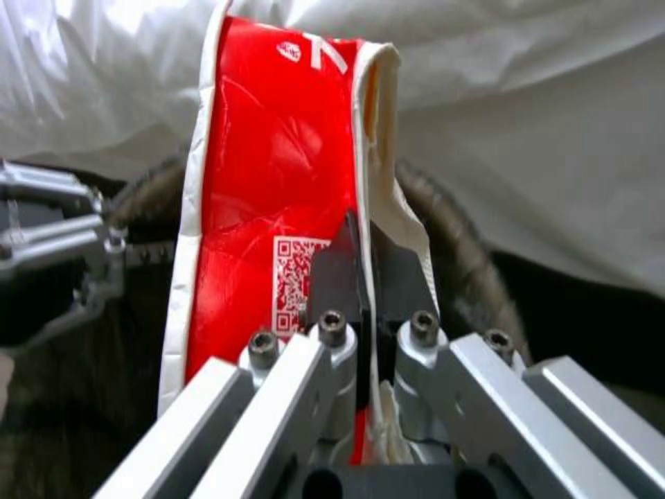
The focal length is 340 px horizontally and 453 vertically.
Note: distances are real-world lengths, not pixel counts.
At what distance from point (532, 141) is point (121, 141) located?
382mm

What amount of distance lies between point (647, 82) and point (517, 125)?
8.6 cm

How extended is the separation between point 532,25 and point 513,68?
22 mm

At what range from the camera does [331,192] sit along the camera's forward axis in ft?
0.447

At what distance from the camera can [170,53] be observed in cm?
27.0

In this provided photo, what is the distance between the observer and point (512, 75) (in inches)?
9.44

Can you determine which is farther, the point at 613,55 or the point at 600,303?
the point at 600,303

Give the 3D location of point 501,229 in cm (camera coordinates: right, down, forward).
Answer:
(16.2, -1.5, 32.4)

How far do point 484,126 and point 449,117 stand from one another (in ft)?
0.113

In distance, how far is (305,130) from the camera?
0.136 metres

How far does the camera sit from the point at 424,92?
0.252 metres

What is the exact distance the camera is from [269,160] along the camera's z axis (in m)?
0.134

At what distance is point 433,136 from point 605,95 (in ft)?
0.418

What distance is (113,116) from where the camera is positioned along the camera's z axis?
321mm

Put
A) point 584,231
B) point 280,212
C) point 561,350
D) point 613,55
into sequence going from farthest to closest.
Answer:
point 561,350 → point 584,231 → point 613,55 → point 280,212

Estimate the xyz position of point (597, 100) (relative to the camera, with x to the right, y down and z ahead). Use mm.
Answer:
(201, -85, 255)

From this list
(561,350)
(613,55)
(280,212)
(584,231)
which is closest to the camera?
(280,212)

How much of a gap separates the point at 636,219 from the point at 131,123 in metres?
0.458

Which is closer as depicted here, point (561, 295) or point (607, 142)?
point (607, 142)

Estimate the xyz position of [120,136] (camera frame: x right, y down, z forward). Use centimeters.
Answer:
(-21.3, -8.4, 33.4)

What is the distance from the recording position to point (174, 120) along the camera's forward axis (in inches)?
11.62

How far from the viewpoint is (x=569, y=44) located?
0.227 metres
